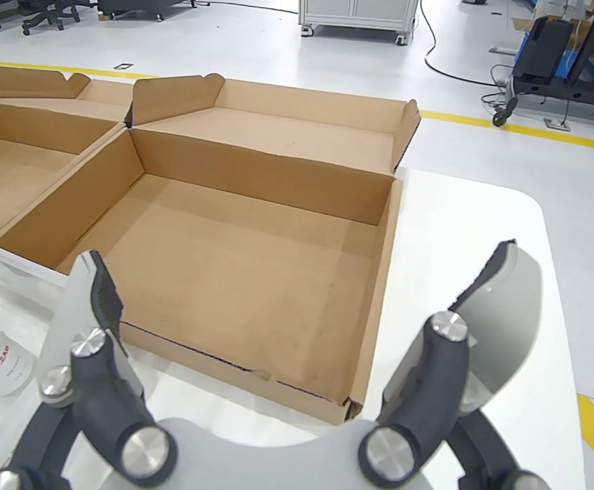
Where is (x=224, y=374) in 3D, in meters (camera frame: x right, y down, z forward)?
(-0.054, 0.092, 0.232)

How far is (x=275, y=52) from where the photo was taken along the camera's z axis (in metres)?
2.547

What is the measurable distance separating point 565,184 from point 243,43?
2594 mm

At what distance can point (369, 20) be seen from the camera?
8.201ft

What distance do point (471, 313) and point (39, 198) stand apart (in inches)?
14.57

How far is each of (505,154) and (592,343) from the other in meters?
0.927

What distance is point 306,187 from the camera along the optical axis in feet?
1.175

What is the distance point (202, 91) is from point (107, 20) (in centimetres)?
430.0

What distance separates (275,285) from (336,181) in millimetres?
126

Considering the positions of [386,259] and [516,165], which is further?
[516,165]

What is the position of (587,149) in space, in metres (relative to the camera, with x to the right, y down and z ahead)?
(1.407, -0.461, 1.529)

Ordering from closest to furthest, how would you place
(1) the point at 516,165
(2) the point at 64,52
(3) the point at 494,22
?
1. (1) the point at 516,165
2. (2) the point at 64,52
3. (3) the point at 494,22

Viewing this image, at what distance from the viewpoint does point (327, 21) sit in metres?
2.652

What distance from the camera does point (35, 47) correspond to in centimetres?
277.3

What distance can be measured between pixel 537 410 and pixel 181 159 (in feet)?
1.384

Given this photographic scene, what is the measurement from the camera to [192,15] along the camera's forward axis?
3.525m

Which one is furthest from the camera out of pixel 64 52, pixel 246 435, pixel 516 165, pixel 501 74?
pixel 64 52

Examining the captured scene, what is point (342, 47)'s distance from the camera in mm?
2567

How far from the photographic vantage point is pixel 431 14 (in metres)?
3.093

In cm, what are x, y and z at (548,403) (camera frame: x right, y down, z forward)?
(19.1, 12.1, 25.0)

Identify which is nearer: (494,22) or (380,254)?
(380,254)

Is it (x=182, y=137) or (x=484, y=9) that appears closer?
(x=182, y=137)

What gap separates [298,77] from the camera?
7.088 feet
